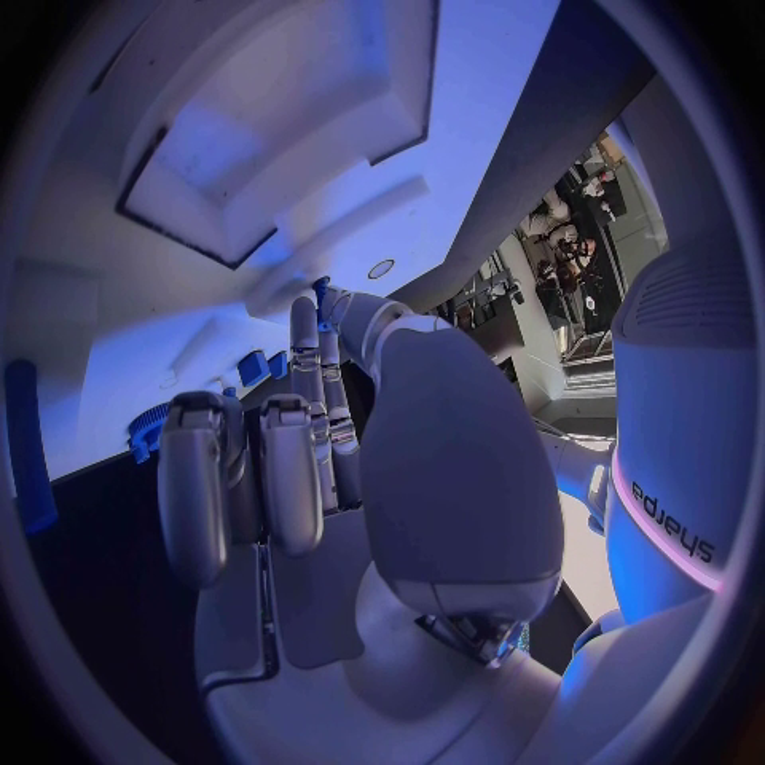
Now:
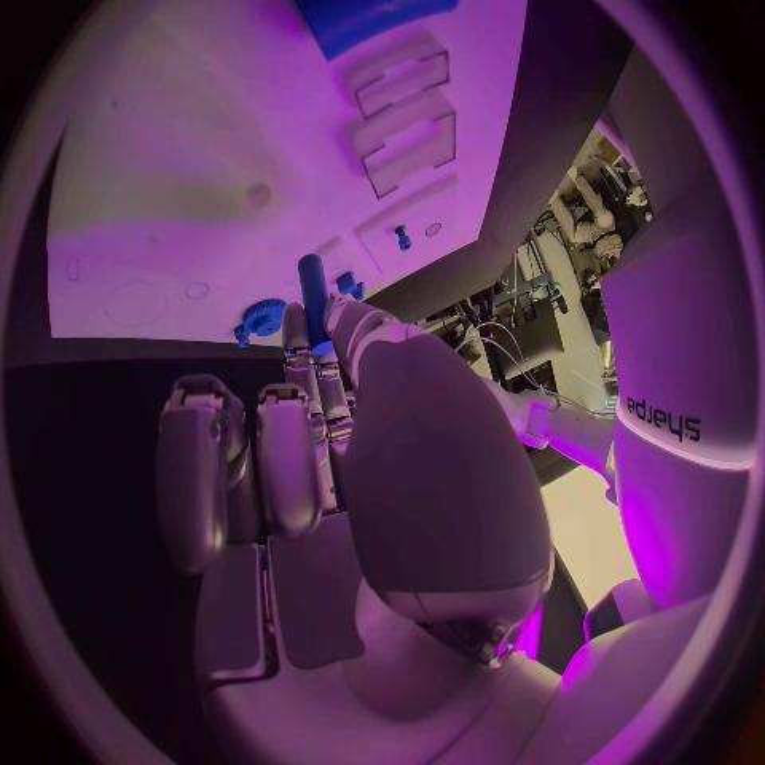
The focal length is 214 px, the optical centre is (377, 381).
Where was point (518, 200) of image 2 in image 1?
[501, 209]
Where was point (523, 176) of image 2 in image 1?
[516, 178]
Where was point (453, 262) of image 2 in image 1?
[410, 289]
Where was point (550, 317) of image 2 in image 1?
[509, 313]
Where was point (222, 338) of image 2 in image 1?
[122, 449]
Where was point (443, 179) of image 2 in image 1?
[397, 186]
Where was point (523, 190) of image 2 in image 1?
[510, 197]
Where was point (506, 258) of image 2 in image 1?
[470, 272]
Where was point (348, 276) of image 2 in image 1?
[255, 357]
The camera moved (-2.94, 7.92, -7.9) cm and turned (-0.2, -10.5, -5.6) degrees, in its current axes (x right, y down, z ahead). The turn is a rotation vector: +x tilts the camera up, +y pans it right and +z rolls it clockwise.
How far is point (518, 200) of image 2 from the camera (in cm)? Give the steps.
In image 1: (501, 209)
Lens distortion: too large to triangulate
Depth by eye ≈ 22.6 cm
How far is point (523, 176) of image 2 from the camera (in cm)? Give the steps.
In image 1: (516, 178)
Lens distortion: too large to triangulate
Depth by eye ≈ 18.0 cm
